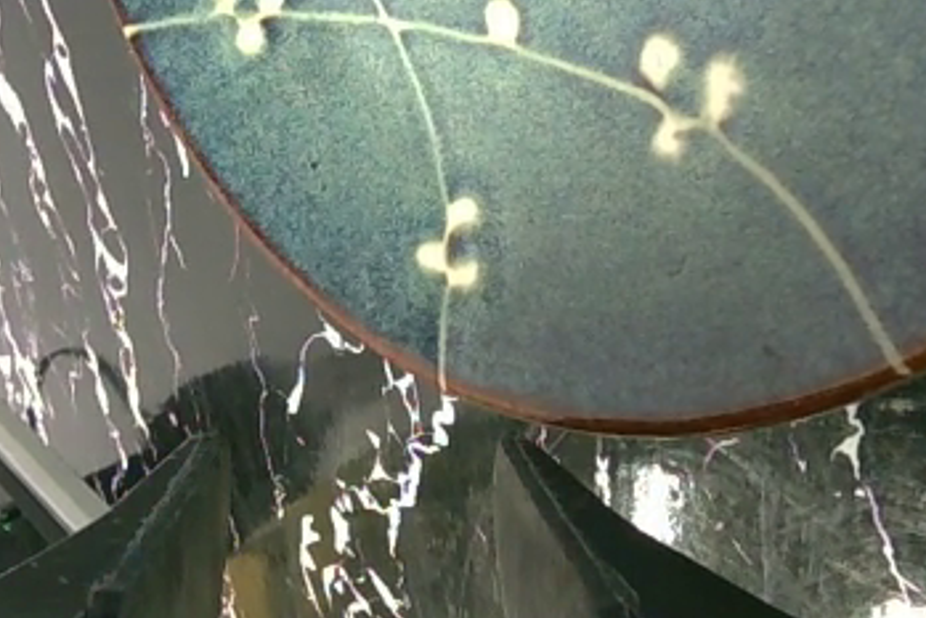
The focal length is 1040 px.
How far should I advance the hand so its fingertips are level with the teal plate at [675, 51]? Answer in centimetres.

2.7 centimetres.

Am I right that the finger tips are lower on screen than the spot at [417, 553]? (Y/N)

N.

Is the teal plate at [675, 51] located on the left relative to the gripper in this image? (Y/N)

N.

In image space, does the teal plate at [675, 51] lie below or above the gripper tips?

Above.

